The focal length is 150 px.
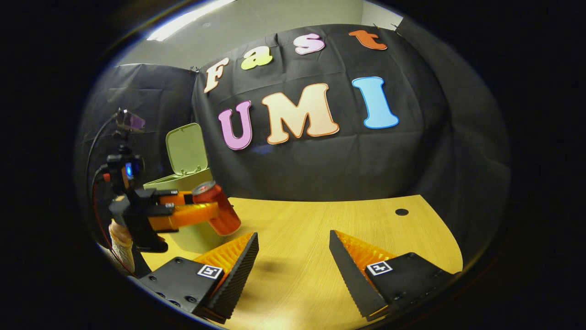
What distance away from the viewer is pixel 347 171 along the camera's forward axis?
1.856 ft

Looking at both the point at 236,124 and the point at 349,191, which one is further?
the point at 236,124

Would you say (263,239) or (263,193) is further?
(263,193)

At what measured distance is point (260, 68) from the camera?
2.014 ft

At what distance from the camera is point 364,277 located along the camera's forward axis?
62 millimetres

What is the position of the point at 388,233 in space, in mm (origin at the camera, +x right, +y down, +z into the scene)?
(279, 172, 335)

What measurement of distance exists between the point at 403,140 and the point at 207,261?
26.26 inches

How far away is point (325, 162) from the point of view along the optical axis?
592mm

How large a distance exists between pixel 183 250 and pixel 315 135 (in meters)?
0.71

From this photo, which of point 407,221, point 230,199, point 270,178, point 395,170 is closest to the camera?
point 407,221

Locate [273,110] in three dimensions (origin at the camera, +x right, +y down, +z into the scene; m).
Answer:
(-0.073, -0.357, 0.620)

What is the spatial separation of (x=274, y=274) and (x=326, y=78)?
2.668ft

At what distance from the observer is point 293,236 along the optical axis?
0.42 m

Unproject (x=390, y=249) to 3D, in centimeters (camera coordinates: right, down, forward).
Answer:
(25.0, 19.7, 27.2)

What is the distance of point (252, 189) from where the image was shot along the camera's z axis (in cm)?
78.4

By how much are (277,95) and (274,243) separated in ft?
2.22

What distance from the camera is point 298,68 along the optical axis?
0.55 metres

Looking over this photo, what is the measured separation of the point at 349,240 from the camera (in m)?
0.12

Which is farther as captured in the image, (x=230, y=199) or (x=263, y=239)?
(x=230, y=199)

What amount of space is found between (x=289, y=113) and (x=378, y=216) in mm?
575

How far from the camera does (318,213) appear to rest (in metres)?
0.54

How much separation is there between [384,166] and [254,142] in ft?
1.95

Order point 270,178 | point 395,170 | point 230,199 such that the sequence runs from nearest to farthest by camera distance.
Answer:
point 395,170 < point 270,178 < point 230,199
